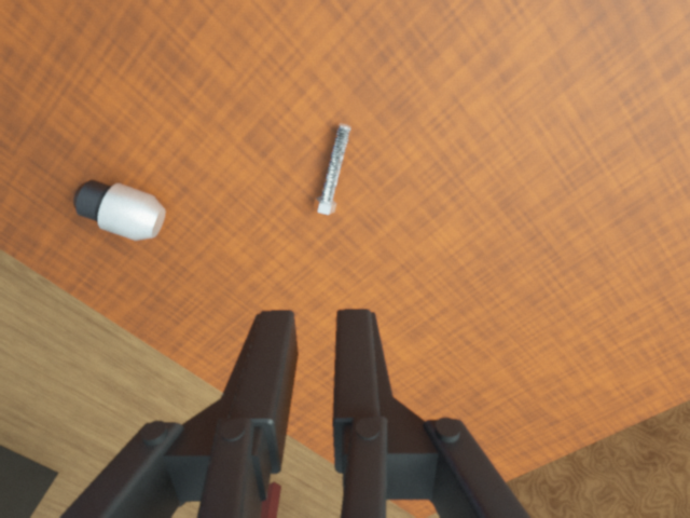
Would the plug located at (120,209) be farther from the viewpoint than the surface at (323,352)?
no

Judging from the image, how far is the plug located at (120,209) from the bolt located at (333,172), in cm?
about 9.9cm

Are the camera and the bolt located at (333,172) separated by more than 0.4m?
no

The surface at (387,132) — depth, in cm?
about 18.9cm

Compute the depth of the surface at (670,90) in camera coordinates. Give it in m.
about 0.178m

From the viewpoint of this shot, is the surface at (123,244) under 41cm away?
yes

